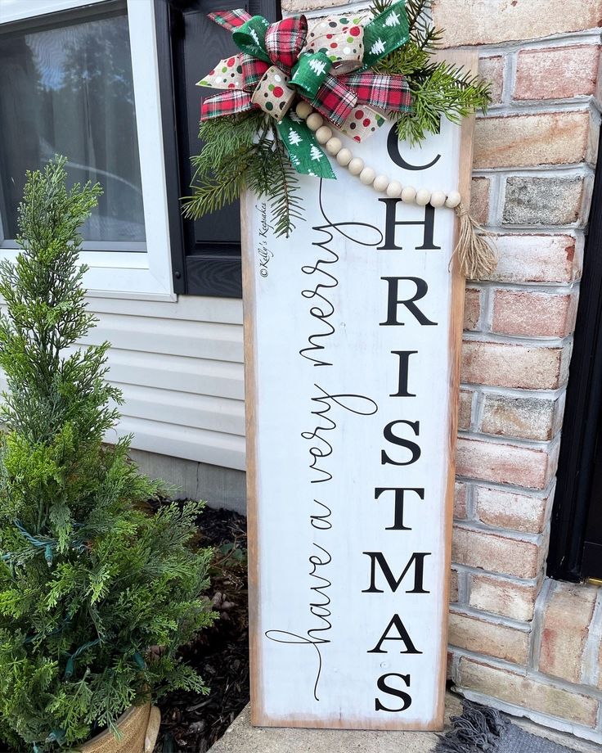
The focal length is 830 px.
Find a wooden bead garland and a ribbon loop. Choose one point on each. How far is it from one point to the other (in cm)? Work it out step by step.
Wooden bead garland: pixel (469, 227), depth ≈ 107.4 cm
Ribbon loop: pixel (339, 42), depth ≈ 100.1 cm
Offset across the image ≈ 27.1 cm
Depth offset = 107.4 - 100.1 = 7.3 cm
Distance = sqrt(offset across the image^2 + depth offset^2) = sqrt(27.1^2 + 7.3^2) = 28.1 cm
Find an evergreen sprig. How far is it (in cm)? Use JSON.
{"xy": [242, 169], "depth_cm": 110.4}
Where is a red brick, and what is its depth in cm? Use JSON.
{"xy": [533, 140], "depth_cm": 106.9}
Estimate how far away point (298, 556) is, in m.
1.215
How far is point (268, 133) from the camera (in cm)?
109.9
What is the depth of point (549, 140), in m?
1.062
